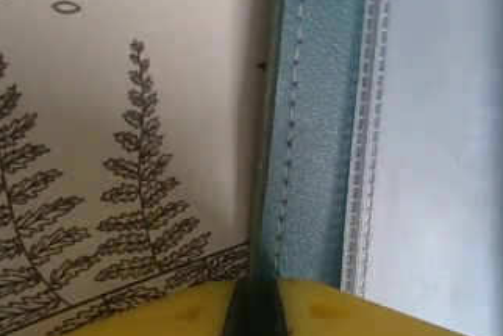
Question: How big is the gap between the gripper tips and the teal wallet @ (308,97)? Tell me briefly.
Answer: 34 millimeters.

